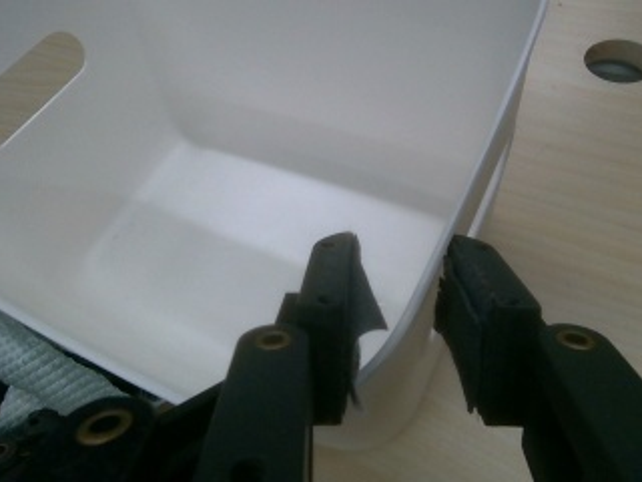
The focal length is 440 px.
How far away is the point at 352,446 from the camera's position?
214 mm

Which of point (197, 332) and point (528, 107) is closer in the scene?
point (197, 332)

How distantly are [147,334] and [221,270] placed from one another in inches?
2.17

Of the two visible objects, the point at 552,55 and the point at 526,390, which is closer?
the point at 526,390

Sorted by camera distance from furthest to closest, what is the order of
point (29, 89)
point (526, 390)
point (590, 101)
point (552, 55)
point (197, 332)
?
point (29, 89) → point (552, 55) → point (590, 101) → point (197, 332) → point (526, 390)

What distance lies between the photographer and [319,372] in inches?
2.95

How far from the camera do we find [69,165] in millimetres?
283

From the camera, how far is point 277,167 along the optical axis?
0.304 meters

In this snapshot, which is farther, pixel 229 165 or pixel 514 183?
pixel 229 165

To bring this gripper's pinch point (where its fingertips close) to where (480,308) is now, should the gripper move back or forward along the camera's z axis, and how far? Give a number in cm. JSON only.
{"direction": "back", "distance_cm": 3.7}

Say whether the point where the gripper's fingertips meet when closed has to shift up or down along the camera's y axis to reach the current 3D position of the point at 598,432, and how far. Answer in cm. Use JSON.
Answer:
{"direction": "down", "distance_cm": 1.6}

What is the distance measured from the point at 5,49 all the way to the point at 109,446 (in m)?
0.261

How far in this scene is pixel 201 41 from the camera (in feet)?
0.906

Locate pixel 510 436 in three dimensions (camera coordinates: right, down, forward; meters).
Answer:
(0.090, 0.093, 0.199)

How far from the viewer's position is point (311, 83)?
0.262m

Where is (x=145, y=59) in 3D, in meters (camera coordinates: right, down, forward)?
(-0.113, -0.118, 0.292)

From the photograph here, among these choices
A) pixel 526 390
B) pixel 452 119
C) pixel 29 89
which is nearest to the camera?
pixel 526 390

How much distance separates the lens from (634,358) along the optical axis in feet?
0.669

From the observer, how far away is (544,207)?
25.6 centimetres

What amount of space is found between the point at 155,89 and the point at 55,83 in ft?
0.631

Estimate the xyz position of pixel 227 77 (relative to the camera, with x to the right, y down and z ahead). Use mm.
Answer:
(-59, -105, 285)

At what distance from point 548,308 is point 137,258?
250mm

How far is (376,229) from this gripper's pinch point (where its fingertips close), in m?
0.158

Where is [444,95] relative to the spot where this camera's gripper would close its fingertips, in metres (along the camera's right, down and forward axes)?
(0.048, -0.085, 0.119)

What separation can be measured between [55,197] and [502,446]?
0.289 m

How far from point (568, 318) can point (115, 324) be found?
0.255 m

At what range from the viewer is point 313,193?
289 millimetres
